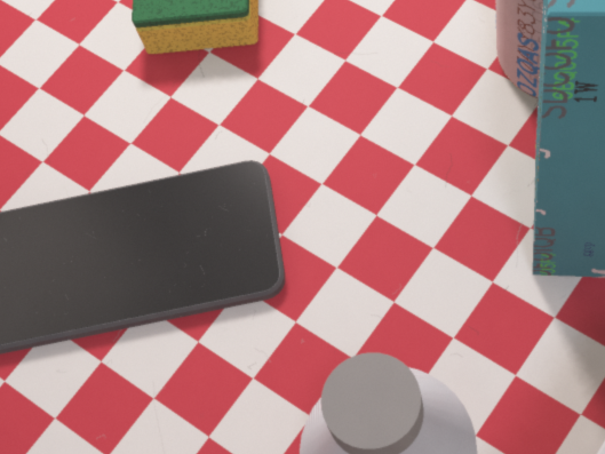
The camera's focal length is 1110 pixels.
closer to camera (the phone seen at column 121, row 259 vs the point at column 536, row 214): point at column 536, row 214
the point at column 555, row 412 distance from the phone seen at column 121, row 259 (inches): 8.8
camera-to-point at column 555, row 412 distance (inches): 19.5
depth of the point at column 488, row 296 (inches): 20.7
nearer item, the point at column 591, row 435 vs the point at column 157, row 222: point at column 591, row 435
